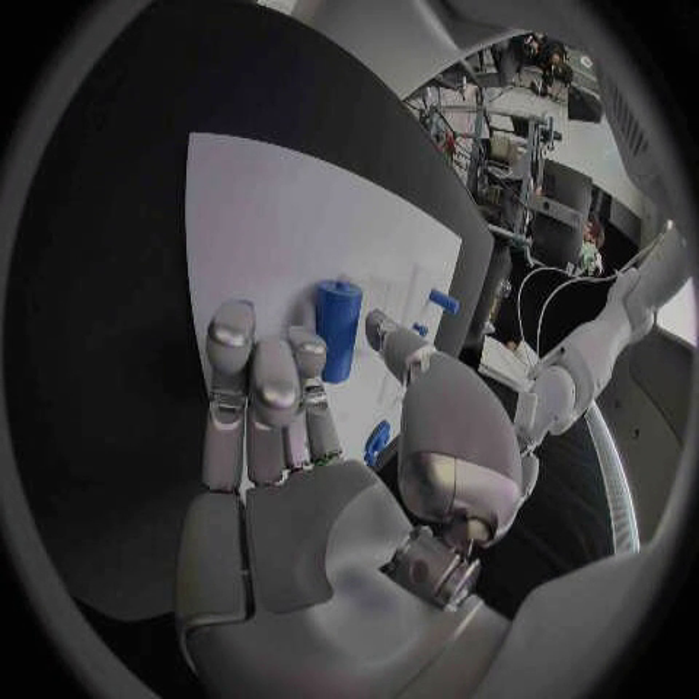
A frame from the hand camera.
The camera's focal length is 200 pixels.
Query: I want to know how far the blue cylinder located at (338,328) is from the camera. Answer in a sentence.
Result: The range from the camera to the blue cylinder located at (338,328) is 12.7 cm.
Query: Estimate the camera's range to the spot at (460,169). Answer in a sentence.
Result: The camera is separated from the spot at (460,169) by 129.9 cm.
Query: Now find how far the spot at (460,169) is from the blue cylinder located at (338,328). Answer in a sentence.
Result: The distance from the blue cylinder located at (338,328) to the spot at (460,169) is 204.0 cm.
Query: Could you figure out which of the spot at (360,213) and the spot at (226,294) is farther away? Answer in a sentence.
Result: Comparing the spot at (360,213) with the spot at (226,294), the object at greater depth is the spot at (360,213).
